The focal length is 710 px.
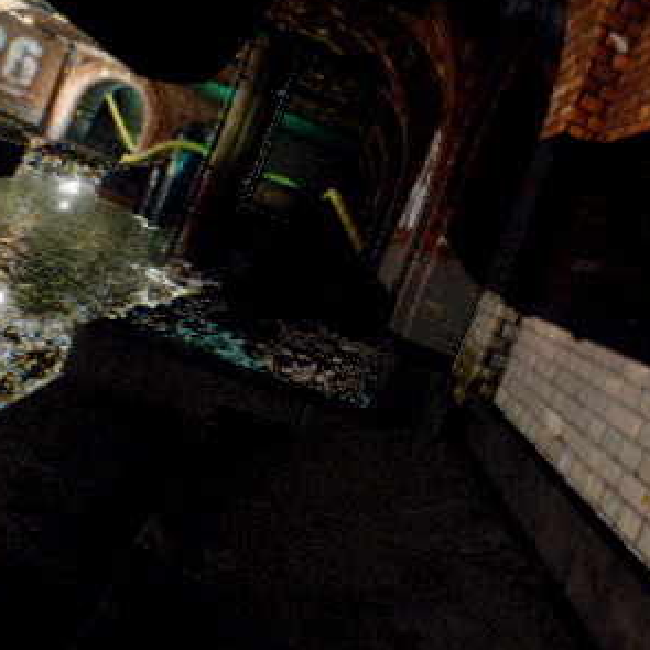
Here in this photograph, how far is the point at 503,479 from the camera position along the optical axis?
10.5 feet

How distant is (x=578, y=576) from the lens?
2.26 m

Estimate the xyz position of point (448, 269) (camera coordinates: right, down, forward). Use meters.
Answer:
(1.52, -0.67, 8.23)

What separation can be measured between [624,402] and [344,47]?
11785 millimetres

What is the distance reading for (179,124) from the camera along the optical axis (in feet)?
104

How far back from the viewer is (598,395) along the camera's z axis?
2746 mm

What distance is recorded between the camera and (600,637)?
2022 millimetres

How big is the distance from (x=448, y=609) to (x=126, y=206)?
30760 millimetres

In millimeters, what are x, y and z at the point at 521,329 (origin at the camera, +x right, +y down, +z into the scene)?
(1162, 18, 3986)

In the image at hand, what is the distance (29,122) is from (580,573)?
115ft

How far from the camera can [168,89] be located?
32644 millimetres

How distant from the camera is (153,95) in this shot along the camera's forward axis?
3259 centimetres

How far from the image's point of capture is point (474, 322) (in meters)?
4.34

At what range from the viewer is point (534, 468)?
2.90 m

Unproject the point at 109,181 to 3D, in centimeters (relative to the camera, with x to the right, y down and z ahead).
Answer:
(-877, -617, 3099)

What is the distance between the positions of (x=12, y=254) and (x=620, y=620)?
32.3 meters

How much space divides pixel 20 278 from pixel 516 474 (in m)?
29.5
